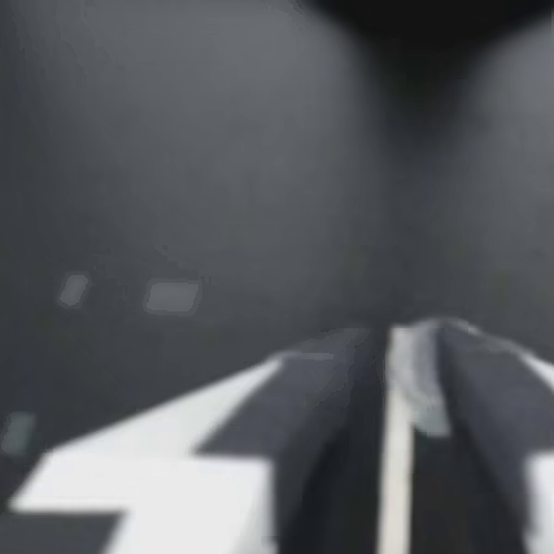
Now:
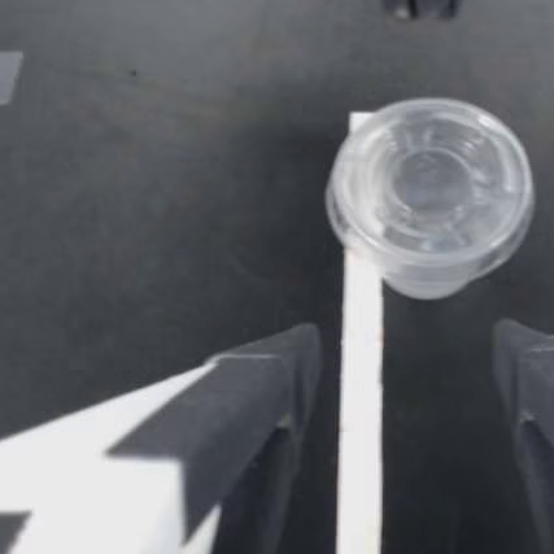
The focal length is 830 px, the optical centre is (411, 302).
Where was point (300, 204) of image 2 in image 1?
[361, 379]
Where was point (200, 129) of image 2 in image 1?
[303, 333]
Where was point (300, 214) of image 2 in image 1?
[361, 385]
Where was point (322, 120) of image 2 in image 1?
[376, 332]
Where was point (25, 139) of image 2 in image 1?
[199, 333]
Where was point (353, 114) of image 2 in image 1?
[395, 330]
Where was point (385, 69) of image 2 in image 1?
[415, 306]
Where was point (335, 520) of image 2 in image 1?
out of view
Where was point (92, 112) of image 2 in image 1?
[240, 320]
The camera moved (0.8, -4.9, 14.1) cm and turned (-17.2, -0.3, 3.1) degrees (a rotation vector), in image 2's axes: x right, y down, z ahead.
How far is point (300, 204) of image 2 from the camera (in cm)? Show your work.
Same point in image 1: (361, 379)
Lens distortion: small
Without the rotation = (361, 379) rotated by (17.2, 0.3, -3.1) degrees = (362, 130)
Shift in y = 130 − 204 = -74 px
Pixels from centre = 130 − 302 = -172 px
Depth = (focal length × move down − pixels from centre × move ahead) ÷ shift = (830 × (-4.9) − (-172) × 14.1) ÷ (-74) = (-4067 − (-2425.2)) ÷ (-74) = -1641.8 ÷ (-74) = 22.2 cm
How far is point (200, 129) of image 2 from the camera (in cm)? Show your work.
Same point in image 1: (303, 333)
Lens distortion: small
Without the rotation = (303, 333) rotated by (17.2, 0.3, -3.1) degrees = (299, 85)
Shift in x = 299 − 200 = 99 px
Pixels from centre = 299 − 411 = -112 px
Depth = (focal length × move right − pixels from centre × move ahead) ÷ shift = (830 × 0.8 − (-112) × 14.1) ÷ 99 = (664 − (-1579.2)) ÷ 99 = 2243.2 ÷ 99 = 22.7 cm
